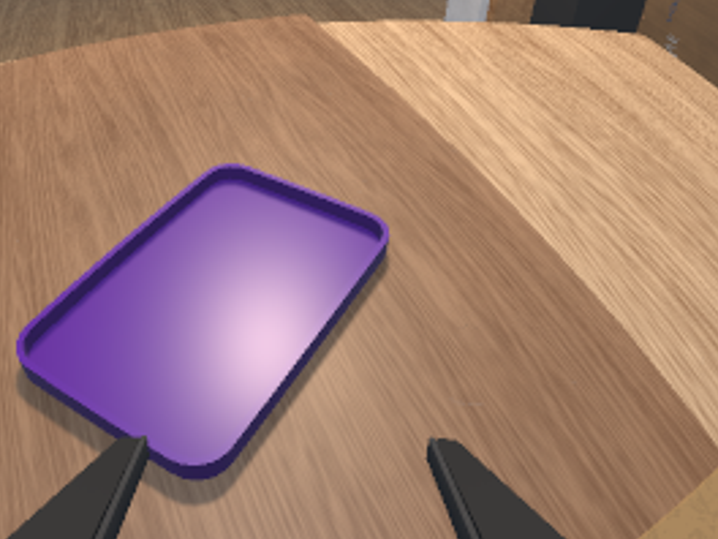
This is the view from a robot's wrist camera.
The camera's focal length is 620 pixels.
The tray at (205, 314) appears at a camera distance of 9.2 in.
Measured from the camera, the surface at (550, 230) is 12.1 in away.
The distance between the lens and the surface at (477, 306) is 10.2 in.
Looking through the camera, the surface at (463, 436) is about 8.3 in away.
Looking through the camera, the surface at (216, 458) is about 7.1 in away.
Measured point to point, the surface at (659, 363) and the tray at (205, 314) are 7.6 in apart.
